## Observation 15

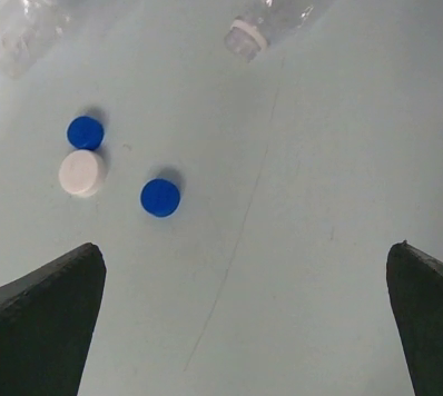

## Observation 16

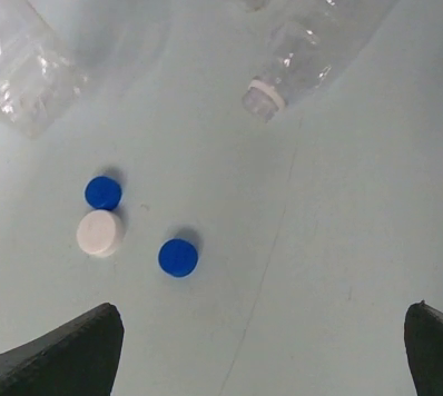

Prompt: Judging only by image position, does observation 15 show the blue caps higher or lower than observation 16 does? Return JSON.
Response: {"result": "higher"}

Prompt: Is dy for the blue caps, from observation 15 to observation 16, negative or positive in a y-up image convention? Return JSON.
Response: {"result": "negative"}

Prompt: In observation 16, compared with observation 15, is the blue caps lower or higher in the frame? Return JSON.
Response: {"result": "lower"}

